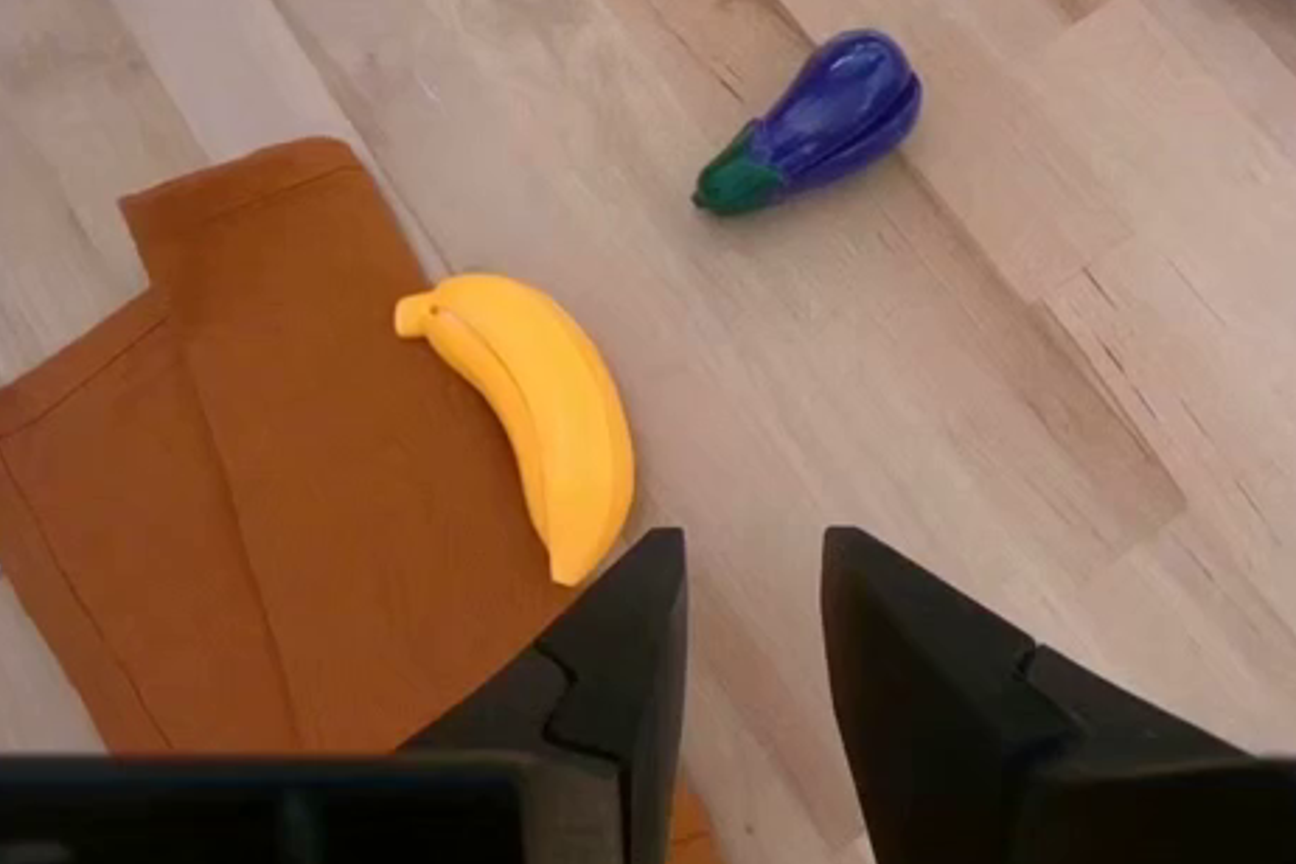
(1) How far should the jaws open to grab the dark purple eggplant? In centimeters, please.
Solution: 2.9 cm
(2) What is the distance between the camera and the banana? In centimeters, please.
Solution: 25.1 cm
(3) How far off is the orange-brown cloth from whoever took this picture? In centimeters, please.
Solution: 27.3 cm
